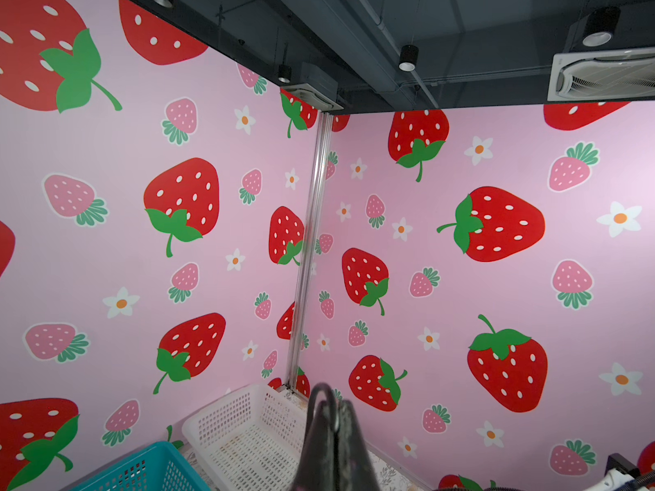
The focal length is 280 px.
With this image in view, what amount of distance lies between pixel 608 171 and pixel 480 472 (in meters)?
0.727

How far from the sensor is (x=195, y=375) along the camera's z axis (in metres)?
0.760

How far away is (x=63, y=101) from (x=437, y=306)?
2.849 ft

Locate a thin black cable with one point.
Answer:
[320, 387]

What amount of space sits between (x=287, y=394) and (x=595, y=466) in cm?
86.3

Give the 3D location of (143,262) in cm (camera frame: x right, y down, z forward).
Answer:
(-40.0, 3.6, 61.1)

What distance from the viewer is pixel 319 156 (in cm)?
94.3

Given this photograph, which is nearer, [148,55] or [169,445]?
[148,55]

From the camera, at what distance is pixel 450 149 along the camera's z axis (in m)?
0.698

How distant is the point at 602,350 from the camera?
53.8cm

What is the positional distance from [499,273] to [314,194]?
1.980 feet

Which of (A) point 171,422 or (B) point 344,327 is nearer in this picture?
(A) point 171,422

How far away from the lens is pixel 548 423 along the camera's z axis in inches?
23.42

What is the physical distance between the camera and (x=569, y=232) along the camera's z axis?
1.851ft

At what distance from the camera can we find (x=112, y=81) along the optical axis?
52.2 centimetres

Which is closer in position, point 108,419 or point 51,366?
point 51,366

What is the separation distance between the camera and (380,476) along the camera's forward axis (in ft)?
2.407

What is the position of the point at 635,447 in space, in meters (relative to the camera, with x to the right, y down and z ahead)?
(0.621, 0.377, 0.512)
